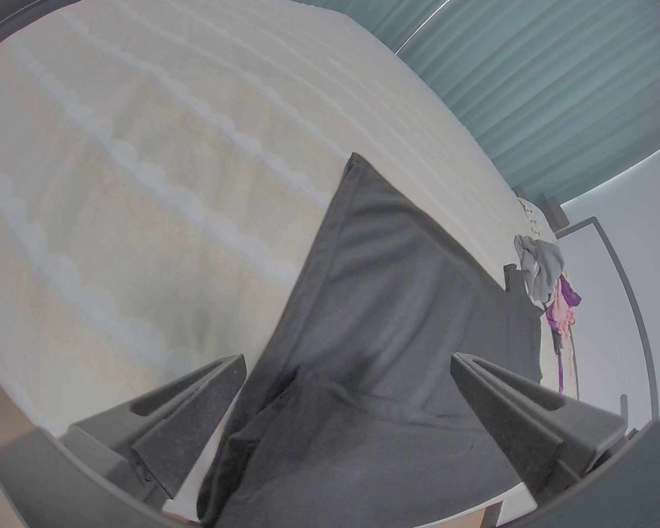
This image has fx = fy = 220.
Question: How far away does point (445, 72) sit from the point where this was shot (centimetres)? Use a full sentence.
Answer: Along the camera's viewing axis, point (445, 72) is 99.0 centimetres out.

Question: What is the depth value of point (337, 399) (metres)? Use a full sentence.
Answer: The camera sees point (337, 399) at a depth of 0.130 metres.

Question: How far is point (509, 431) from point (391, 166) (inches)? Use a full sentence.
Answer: The distance from point (509, 431) to point (391, 166) is 11.7 inches.

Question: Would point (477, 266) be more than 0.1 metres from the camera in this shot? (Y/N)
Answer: Y

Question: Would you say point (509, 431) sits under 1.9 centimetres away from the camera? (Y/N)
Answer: N

